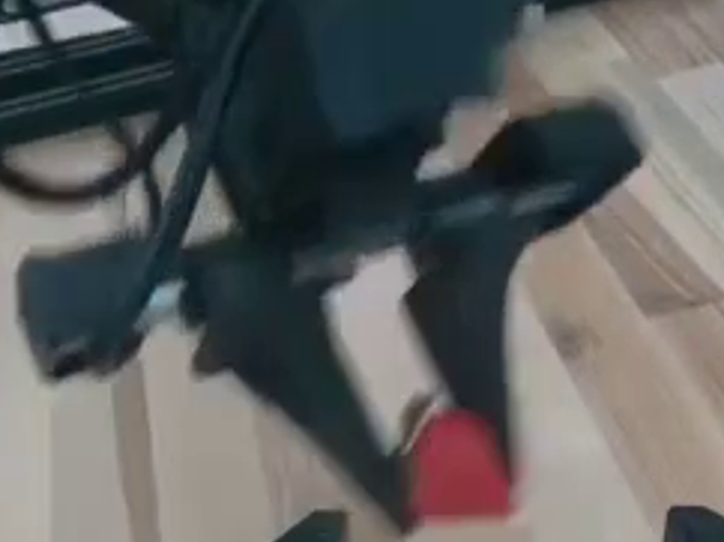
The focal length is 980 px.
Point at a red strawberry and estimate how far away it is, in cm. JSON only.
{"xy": [462, 486], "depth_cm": 25.4}
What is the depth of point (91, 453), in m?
0.414
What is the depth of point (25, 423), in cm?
43.2
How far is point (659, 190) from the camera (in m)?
0.496
